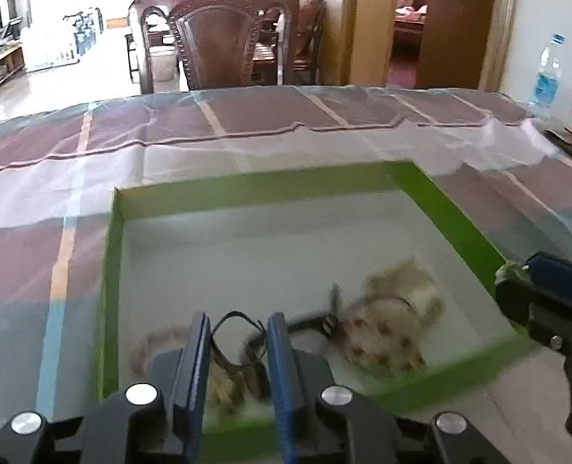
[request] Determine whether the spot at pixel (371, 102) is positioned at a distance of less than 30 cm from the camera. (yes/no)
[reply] no
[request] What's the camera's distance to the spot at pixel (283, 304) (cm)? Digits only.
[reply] 29.2
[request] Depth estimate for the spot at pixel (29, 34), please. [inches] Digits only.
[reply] 132.8
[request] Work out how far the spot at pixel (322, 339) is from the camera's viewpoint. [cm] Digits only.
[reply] 26.5
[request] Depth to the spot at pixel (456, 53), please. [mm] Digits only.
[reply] 2679
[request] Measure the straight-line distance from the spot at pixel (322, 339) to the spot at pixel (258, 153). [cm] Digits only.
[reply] 29.1
